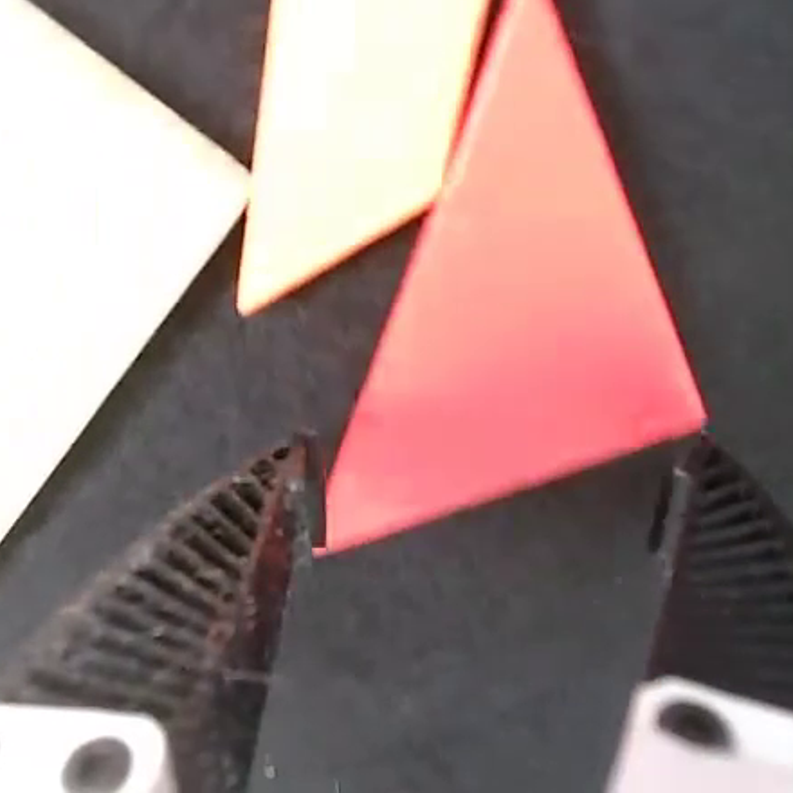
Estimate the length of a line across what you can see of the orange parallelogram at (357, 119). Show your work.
Real span ≈ 2.7 cm
Edge pixels: (258, 107), (455, 131)
Span in the image = √((455 - 258)² + (131 - 107)²) = 198 px
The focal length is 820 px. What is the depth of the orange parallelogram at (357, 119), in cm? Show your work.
Depth = focal length × real span / span in the image = 820 × 2.7 / 198 = 11.2 cm
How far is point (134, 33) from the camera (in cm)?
11.2
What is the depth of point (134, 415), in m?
0.143
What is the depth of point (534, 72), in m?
0.107
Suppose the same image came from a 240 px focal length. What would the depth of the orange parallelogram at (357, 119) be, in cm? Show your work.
Depth = focal length × real span / span in the image = 240 × 2.7 / 198 = 3.3 cm
